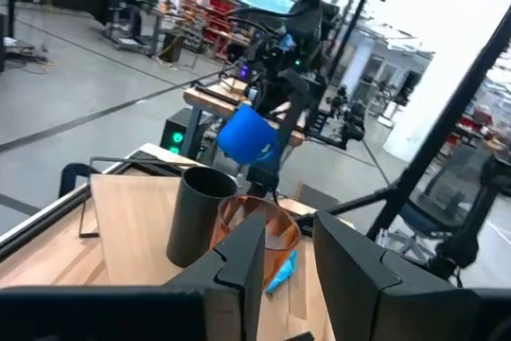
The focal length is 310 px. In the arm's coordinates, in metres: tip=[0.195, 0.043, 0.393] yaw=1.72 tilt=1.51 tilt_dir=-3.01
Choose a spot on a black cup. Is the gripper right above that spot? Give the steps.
Black cup: pixel (205, 185)
Going straight down, the gripper lands: below the image
Error right in the image ~ -0.047 m
Error up in the image ~ 0.300 m
Image right, in the arm's axes = (cos(yaw), sin(yaw)) = (cos(1.72), sin(1.72)) = (-0.149, 0.989)
Image up, in the arm's axes = (-sin(yaw), cos(yaw)) = (-0.989, -0.149)
Move = error right * image right + error up * image up = -0.047 * (-0.149, 0.989) + 0.300 * (-0.989, -0.149) = (-0.290, -0.091) m
Target = tip + move = (0.195, 0.043) + (-0.290, -0.091) = (-0.095, -0.048) m
Length of the move = sqrt((-0.290)**2 + (-0.091)**2) = 0.304 m
Lined up (within 0.02 m)? 0.304 >= 0.02, so no
